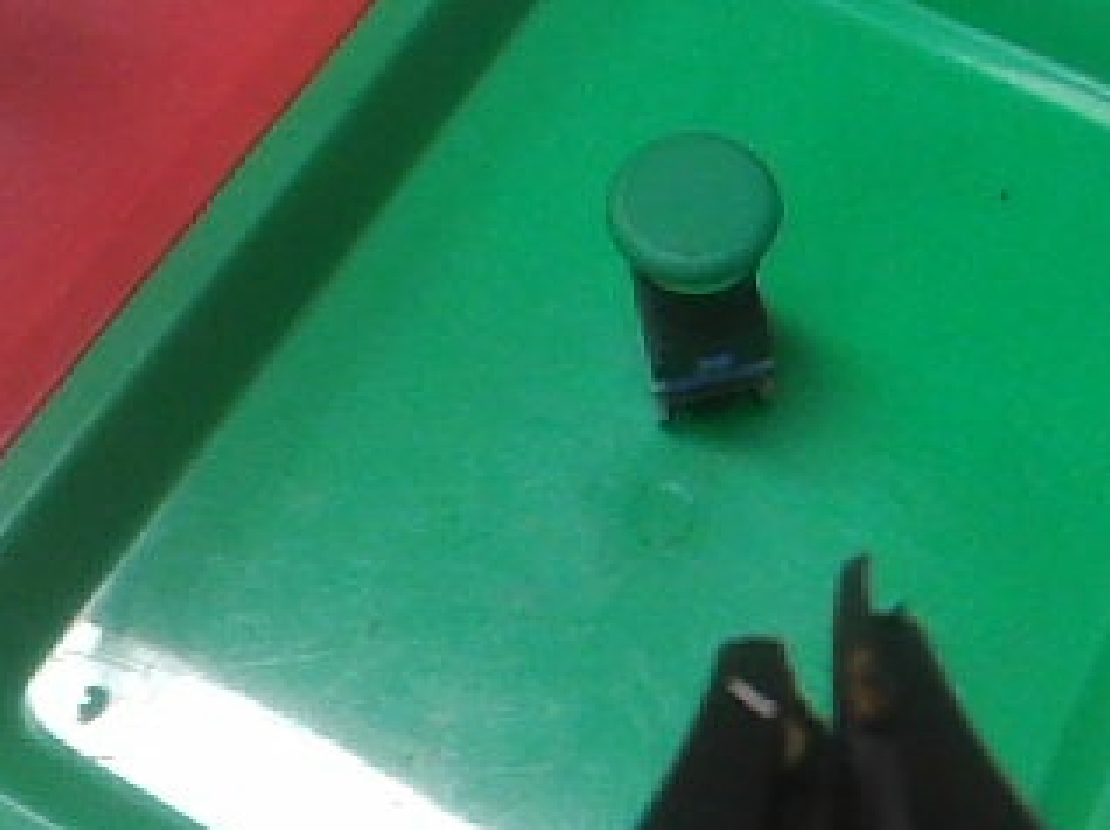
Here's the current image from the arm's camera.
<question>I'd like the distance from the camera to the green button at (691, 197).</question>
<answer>I'd estimate 37.0 centimetres.</answer>
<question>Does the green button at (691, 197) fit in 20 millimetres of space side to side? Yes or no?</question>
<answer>No.</answer>
